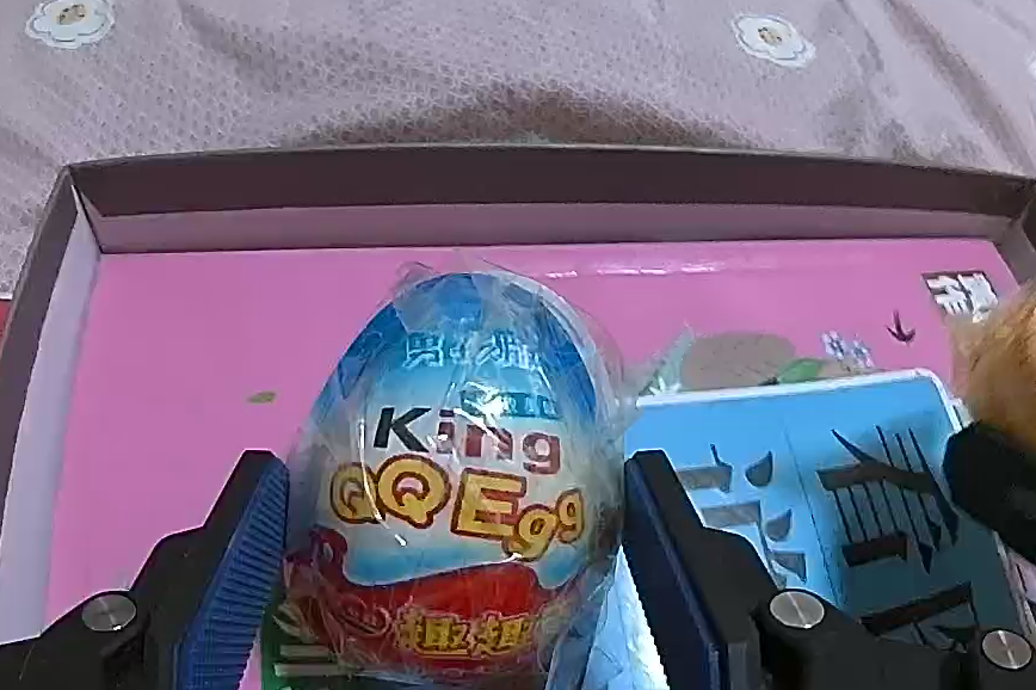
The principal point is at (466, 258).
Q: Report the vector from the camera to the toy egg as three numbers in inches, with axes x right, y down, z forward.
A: 0.0, 0.9, 3.8
